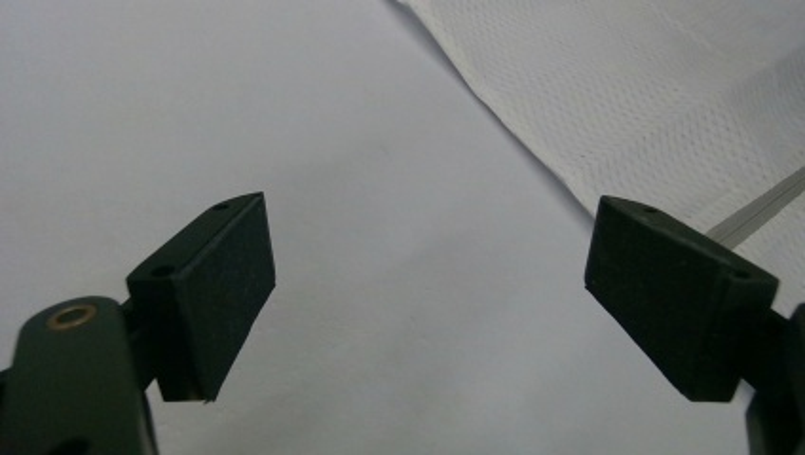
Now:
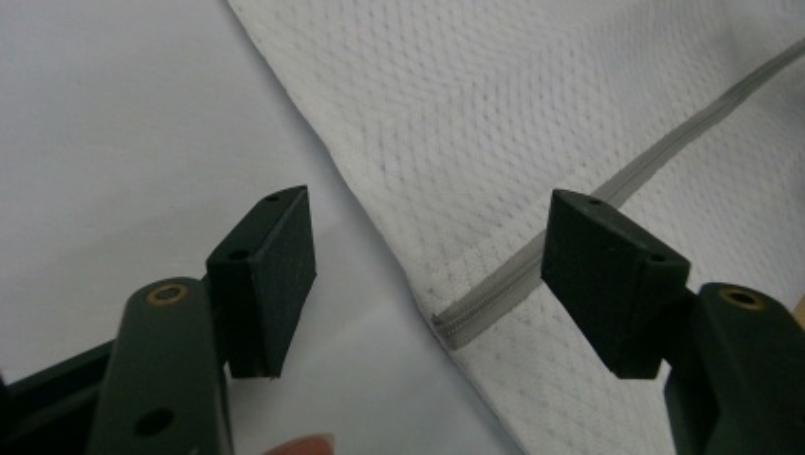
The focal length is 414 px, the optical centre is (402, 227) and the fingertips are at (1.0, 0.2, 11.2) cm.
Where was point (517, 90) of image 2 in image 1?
[674, 139]
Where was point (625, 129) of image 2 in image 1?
[769, 160]
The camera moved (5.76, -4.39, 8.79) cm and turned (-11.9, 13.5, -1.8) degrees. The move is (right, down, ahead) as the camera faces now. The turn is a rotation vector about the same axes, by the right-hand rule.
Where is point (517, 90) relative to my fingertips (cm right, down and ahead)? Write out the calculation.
Same point in image 1: (674, 139)
Lens distortion: too large to triangulate
Depth by eye ≈ 17.6 cm
Right of the camera = (x − centre x) × depth / focal length = (517 − 402) × 17.6 / 414 = 4.9 cm
Down from the camera = (y − centre y) × depth / focal length = (90 − 227) × 17.6 / 414 = -5.8 cm
Offset = (right, down, depth) − fingertips = (4.9, -5.8, 17.6) − (1.0, 0.2, 11.2) = (3.9, -6.0, 6.4) cm
Would the fingertips close on that exact spot? no
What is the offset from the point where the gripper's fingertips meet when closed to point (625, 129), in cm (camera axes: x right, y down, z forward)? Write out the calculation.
Same point in image 1: (769, 160)
Lens distortion: small
Without the rotation = (769, 160) rotated by (11.9, -13.5, 1.8) degrees = (638, 95)
Parallax in y = 95 − 129 = -34 px
Pixels from centre = 95 − 227 = -132 px
Depth = (focal length × move down − pixels from centre × move ahead) / parallax = (414 × (-4.39) − (-132) × 8.79) / (-34) = (-1817.46 − (-1160.28)) / (-34) = -657.18 / (-34) = 19.3 cm
Right of the camera = (x − centre x) × depth / focal length = (625 − 402) × 19.3 / 414 = 10.4 cm
Down from the camera = (y − centre y) × depth / focal length = (129 − 227) × 19.3 / 414 = -4.6 cm
Offset = (right, down, depth) − fingertips = (10.4, -4.6, 19.3) − (1.0, 0.2, 11.2) = (9.4, -4.8, 8.1) cm
Would the fingertips close on that exact spot? no
